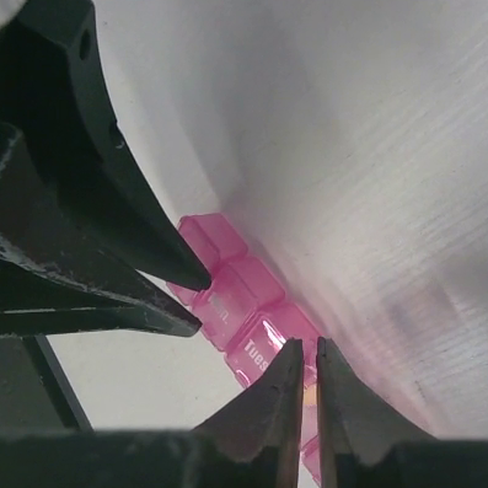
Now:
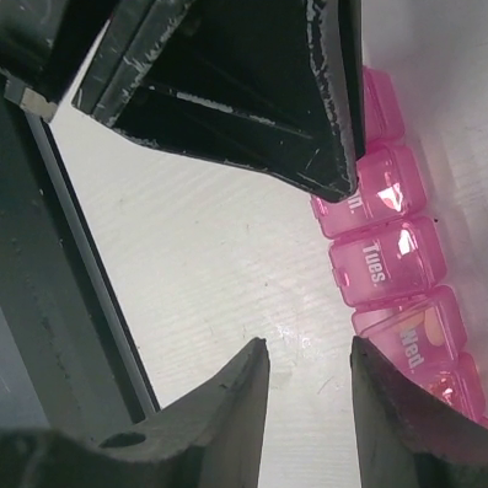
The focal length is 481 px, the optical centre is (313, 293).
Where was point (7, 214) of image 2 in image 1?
out of view
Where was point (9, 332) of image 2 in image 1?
hidden
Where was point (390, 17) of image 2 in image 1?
[233, 166]
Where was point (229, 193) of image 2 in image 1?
hidden
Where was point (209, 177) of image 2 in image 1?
hidden
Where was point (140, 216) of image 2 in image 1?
[96, 346]
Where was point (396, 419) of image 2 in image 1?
on the gripper
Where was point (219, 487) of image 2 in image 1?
on the gripper
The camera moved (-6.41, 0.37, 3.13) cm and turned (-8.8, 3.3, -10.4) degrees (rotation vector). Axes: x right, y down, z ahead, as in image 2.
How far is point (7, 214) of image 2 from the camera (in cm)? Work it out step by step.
In image 1: out of view, so can't triangulate
Depth by eye ≈ 37.0 cm
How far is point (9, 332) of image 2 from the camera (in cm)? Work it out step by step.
In image 1: hidden, so can't triangulate
Depth by eye ≈ 42.3 cm
